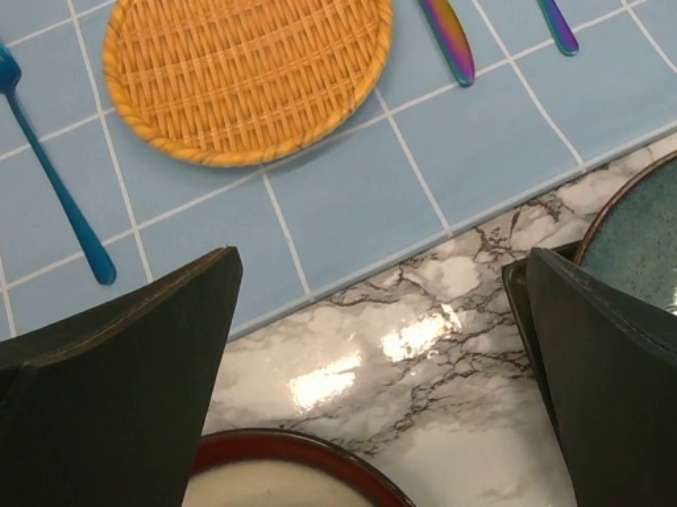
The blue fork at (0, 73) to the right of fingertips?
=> No.
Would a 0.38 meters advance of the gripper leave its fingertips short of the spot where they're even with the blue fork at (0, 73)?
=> No.
